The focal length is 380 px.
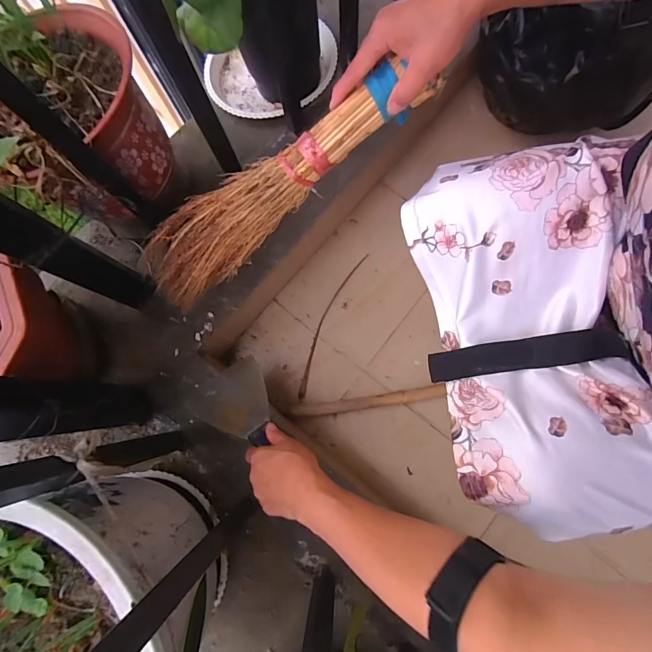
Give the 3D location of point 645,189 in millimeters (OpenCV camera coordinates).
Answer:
(191, -82, 226)

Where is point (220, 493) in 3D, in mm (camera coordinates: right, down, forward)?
(-139, 221, 497)

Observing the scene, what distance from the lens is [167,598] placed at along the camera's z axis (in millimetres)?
254

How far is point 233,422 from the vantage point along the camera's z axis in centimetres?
50.1

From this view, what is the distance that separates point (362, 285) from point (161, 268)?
0.35m

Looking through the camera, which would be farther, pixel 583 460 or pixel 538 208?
pixel 538 208

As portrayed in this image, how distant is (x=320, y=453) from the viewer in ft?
2.04

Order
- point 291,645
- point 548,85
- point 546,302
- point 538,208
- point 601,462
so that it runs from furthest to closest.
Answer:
1. point 548,85
2. point 291,645
3. point 546,302
4. point 538,208
5. point 601,462

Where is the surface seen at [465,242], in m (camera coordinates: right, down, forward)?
(0.140, -0.084, 0.378)

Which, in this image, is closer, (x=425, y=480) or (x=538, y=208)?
(x=538, y=208)

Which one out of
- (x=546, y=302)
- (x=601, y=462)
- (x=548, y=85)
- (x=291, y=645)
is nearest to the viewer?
(x=601, y=462)

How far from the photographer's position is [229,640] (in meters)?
0.48

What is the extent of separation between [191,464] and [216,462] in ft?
0.11

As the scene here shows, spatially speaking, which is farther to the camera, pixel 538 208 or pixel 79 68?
pixel 79 68

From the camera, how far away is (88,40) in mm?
425

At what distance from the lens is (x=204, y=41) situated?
0.38 m

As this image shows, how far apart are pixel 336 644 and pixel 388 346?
41.3cm

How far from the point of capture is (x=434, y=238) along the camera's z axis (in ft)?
1.28

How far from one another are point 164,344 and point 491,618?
489 mm

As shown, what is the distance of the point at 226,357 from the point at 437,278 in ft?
1.33

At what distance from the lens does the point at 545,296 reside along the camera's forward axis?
1.303ft

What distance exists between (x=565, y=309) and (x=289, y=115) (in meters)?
0.47

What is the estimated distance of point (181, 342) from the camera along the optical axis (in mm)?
554
